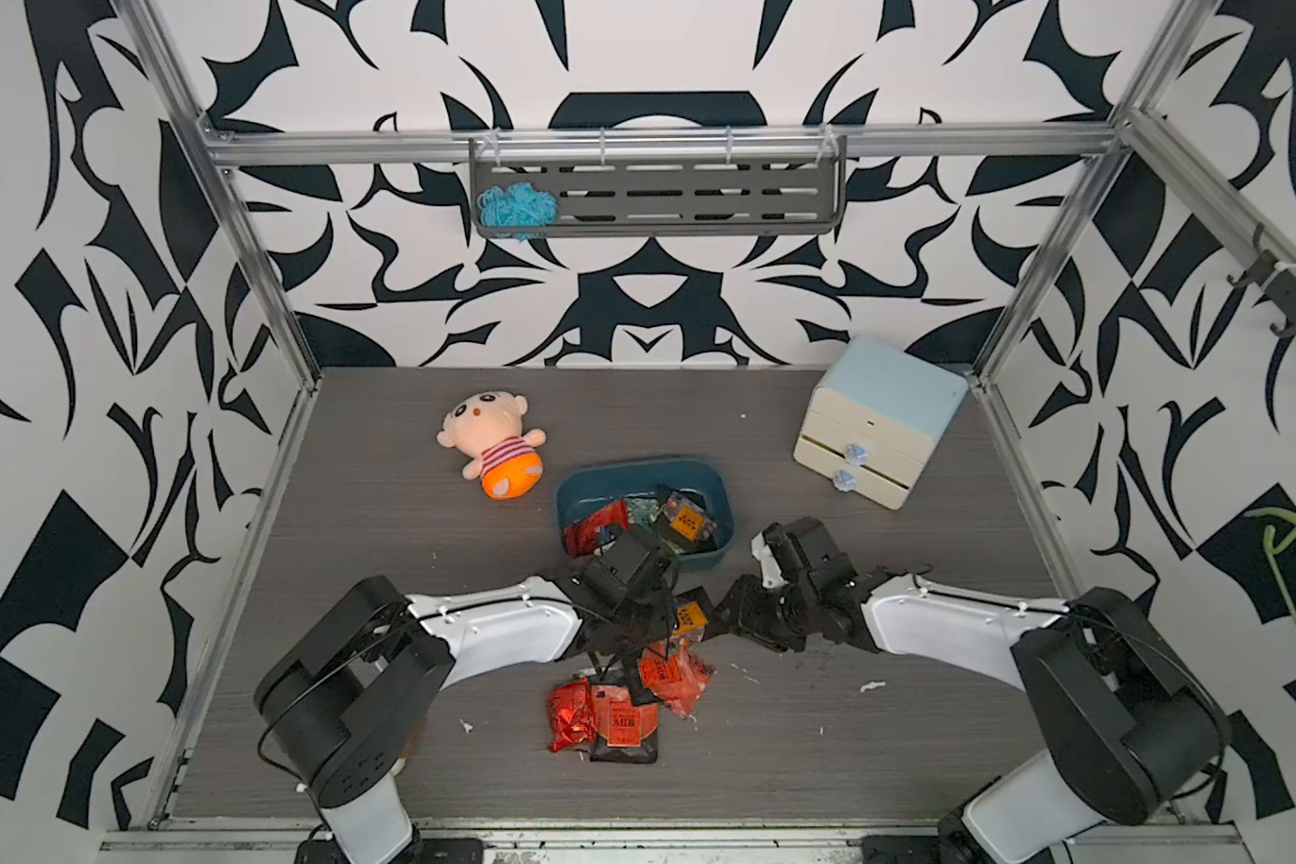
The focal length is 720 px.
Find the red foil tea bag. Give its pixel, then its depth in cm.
(572, 723), 82.3 cm
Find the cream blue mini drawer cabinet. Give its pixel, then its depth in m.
(871, 426), 0.973 m
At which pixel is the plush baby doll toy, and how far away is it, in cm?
(487, 425), 104.7 cm
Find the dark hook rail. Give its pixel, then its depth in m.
(1292, 291), 0.683 m
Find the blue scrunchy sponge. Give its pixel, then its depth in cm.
(517, 207), 92.0 cm
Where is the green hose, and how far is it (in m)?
(1271, 534), 0.721 m
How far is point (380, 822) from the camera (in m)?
0.594
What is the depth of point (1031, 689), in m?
0.484
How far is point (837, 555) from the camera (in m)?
0.743
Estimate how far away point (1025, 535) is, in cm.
103.4
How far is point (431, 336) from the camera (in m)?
1.208
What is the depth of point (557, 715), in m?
0.828
